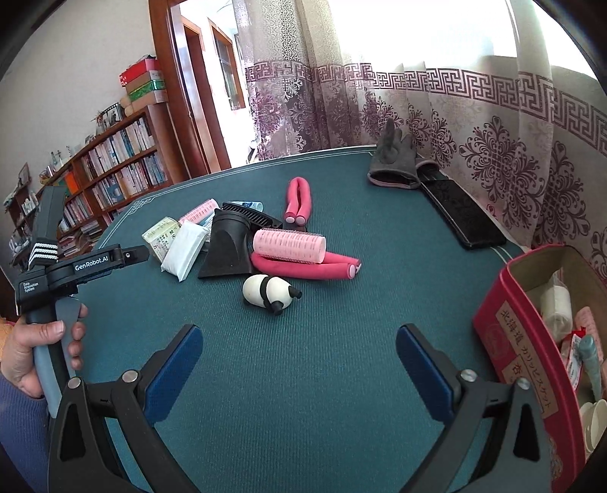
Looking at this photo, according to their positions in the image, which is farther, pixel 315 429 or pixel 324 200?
pixel 324 200

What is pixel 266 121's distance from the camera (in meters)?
0.50

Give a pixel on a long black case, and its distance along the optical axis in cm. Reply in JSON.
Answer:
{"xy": [463, 212], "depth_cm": 26.1}

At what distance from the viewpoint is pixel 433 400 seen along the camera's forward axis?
2.53 inches

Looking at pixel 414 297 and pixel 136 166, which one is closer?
pixel 414 297

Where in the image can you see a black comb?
(249, 214)

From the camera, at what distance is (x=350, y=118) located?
511mm

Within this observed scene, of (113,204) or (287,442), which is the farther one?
(113,204)

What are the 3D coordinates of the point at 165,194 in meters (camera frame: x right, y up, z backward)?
(-0.347, 0.169, -0.519)

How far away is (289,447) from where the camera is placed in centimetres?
12.2

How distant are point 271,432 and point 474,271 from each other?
246 millimetres

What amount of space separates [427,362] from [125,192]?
179.0cm

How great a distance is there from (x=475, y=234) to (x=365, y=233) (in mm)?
147

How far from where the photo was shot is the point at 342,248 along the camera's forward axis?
262 millimetres

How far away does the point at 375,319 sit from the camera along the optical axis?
0.19 meters

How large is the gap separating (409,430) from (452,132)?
429 millimetres

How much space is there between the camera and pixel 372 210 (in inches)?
12.15

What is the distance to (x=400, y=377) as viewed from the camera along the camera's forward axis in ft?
0.48

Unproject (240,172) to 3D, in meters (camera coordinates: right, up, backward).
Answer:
(-0.135, 0.201, -0.503)
